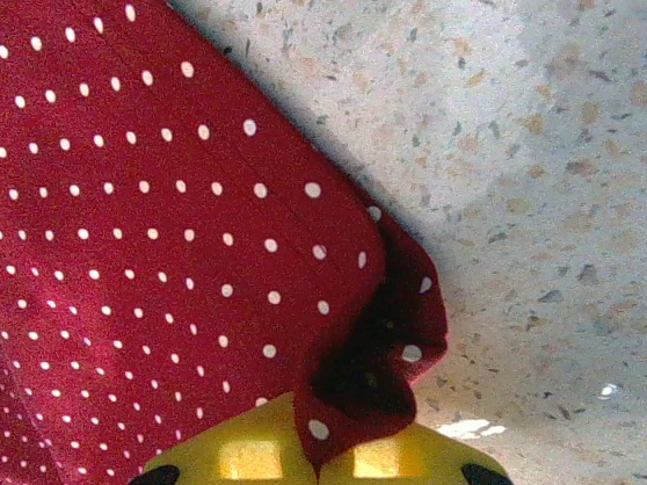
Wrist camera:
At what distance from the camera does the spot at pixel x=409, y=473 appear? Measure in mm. 65 mm
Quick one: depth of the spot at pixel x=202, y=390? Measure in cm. 11.6 cm
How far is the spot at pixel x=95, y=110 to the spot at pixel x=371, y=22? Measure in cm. 6.5 cm
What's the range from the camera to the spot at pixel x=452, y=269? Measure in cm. 8.0 cm
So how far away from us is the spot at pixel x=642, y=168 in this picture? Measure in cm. 6.2 cm
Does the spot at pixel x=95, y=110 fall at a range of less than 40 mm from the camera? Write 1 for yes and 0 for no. 0
